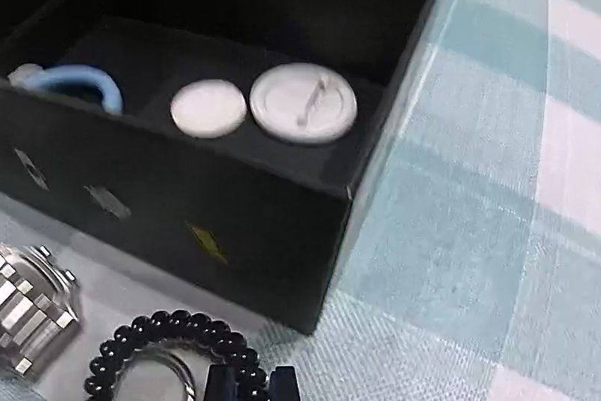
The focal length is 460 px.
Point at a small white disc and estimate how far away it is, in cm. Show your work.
Pixel: (208, 108)
Opposite edges: (170, 109), (247, 109)
Size in pixels = 247 - 170 = 77 px
Actual size ≈ 3.1 cm
Distance = focal length · actual size / size in pixels = 460 · 3.1 / 77 = 18.5 cm
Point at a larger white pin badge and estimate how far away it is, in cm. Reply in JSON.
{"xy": [304, 102], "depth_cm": 17.4}
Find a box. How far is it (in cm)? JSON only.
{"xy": [163, 220], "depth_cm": 11.5}
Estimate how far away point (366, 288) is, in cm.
14.4
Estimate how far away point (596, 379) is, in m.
0.126
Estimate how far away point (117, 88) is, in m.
0.187
